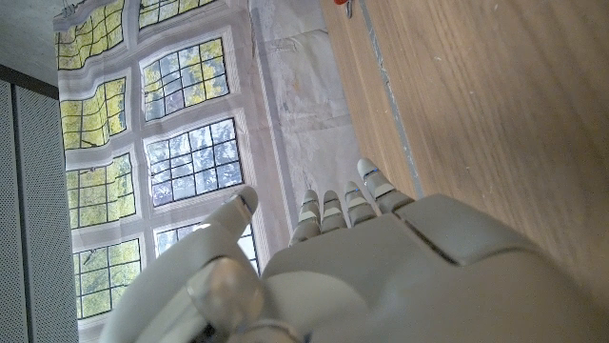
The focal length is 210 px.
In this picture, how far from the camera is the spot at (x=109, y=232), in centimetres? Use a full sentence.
The spot at (x=109, y=232) appears at a camera distance of 63.2 centimetres.
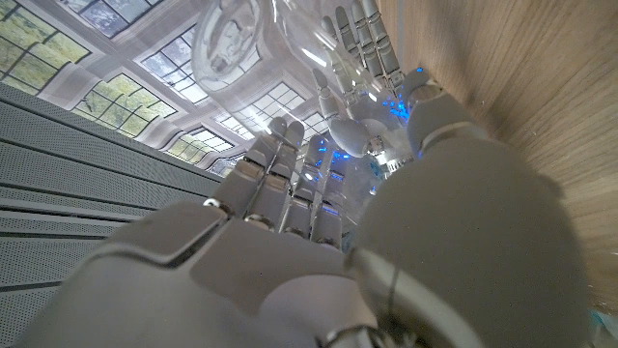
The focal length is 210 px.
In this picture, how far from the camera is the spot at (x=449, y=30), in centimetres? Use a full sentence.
The spot at (x=449, y=30) appears at a camera distance of 27.9 centimetres.
